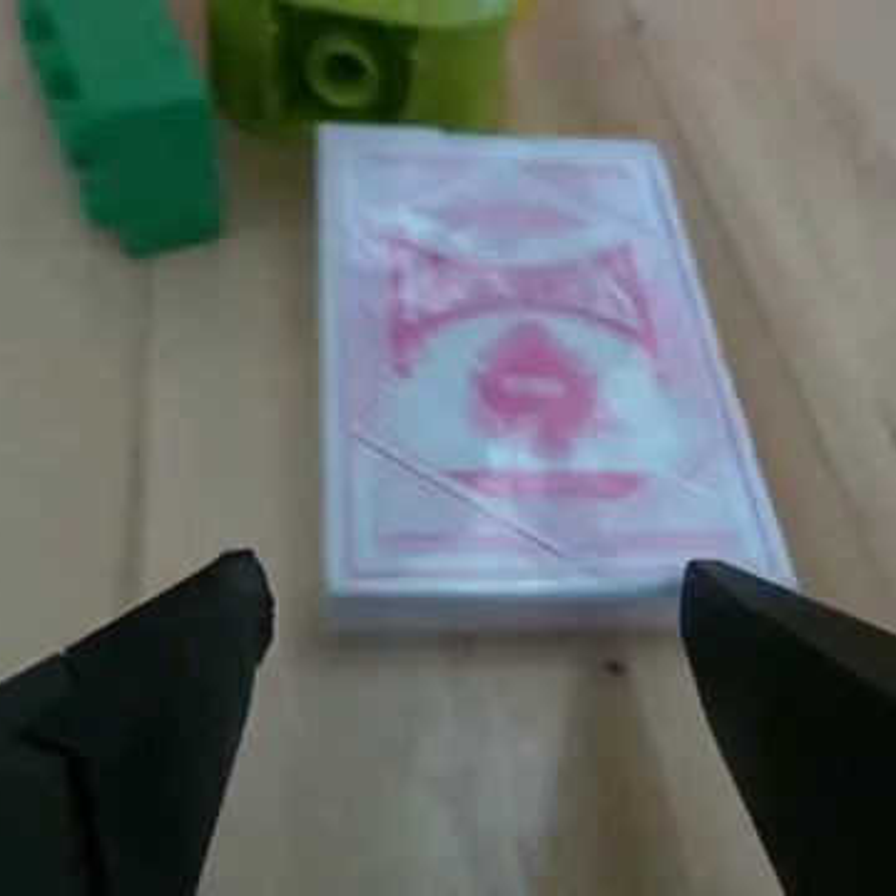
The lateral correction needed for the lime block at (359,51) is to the left.
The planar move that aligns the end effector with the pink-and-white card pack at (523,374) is 0.9 cm to the right and 2.3 cm up.
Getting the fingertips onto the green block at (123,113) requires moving 5.4 cm to the left, 6.1 cm up and 4.2 cm forward.
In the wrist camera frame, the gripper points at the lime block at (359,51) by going up.
